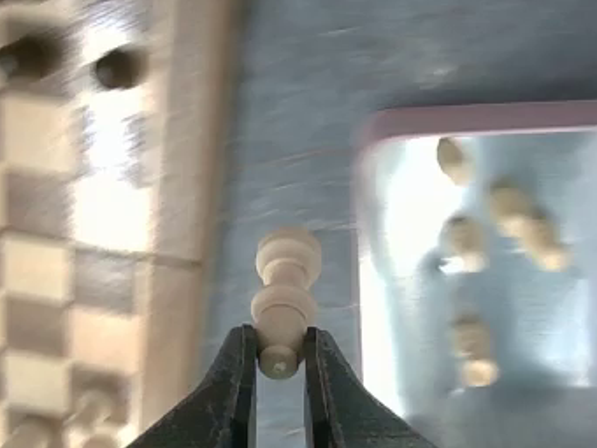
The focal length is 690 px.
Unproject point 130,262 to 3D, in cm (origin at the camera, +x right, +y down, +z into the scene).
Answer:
(-7.0, 1.6, 28.7)

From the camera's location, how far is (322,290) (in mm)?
312

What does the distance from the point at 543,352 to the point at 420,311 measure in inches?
2.34

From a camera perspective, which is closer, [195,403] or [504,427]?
[195,403]

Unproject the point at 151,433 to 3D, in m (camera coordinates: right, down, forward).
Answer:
(-0.019, 0.028, 0.089)

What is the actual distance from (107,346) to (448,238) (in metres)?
0.157

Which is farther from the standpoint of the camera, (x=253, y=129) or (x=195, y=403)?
(x=253, y=129)

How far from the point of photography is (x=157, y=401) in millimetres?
309

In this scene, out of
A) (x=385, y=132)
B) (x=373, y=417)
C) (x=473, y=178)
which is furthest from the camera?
(x=473, y=178)

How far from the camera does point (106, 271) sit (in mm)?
289

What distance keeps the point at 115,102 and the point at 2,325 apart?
0.117 metres

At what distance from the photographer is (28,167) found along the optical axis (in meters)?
0.277

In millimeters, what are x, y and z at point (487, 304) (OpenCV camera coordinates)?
(84, 36, 305)

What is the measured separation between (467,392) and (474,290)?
5.2 centimetres

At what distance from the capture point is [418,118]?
26.9 cm

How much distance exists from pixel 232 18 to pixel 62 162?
8.8 centimetres

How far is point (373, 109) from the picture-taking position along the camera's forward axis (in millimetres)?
284

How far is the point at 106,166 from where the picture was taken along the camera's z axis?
27.4 centimetres

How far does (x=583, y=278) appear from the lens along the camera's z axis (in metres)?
0.298

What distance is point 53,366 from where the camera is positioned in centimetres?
30.8

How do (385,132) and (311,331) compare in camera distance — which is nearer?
(311,331)

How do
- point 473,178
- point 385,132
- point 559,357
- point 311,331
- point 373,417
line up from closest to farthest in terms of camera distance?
point 373,417 < point 311,331 < point 385,132 < point 473,178 < point 559,357

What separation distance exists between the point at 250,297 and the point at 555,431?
159mm
